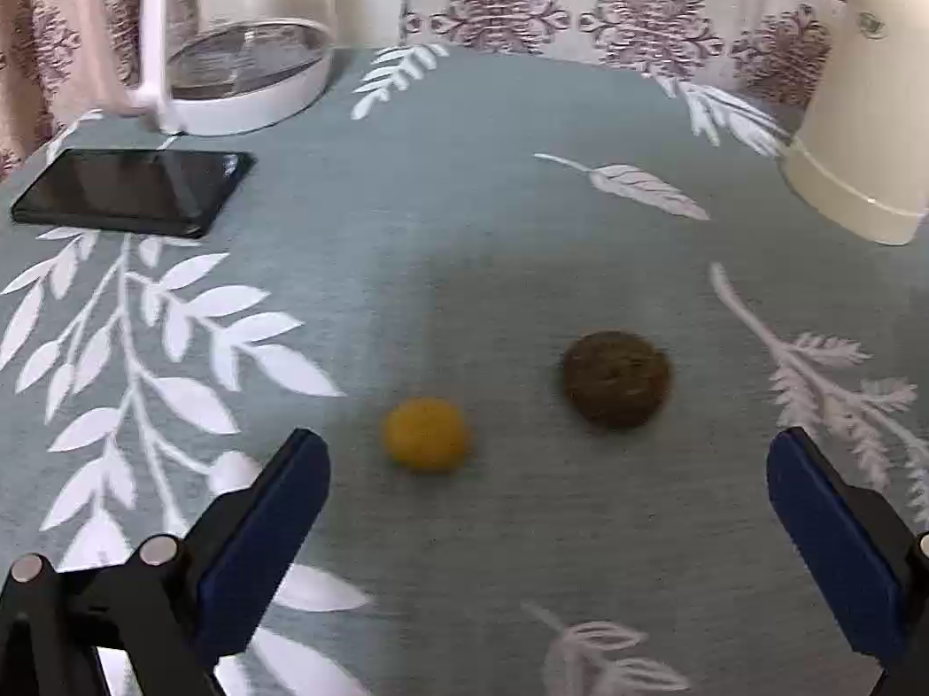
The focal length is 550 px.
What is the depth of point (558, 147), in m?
0.350
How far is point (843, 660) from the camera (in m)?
0.132
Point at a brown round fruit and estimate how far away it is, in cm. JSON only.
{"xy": [618, 381], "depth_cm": 19.5}
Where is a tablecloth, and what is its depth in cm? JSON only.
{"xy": [461, 199], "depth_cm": 29.4}
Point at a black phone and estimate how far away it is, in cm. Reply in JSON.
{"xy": [134, 204], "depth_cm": 24.0}
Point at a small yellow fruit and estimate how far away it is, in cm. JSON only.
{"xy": [426, 434], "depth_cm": 16.8}
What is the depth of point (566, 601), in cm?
14.8
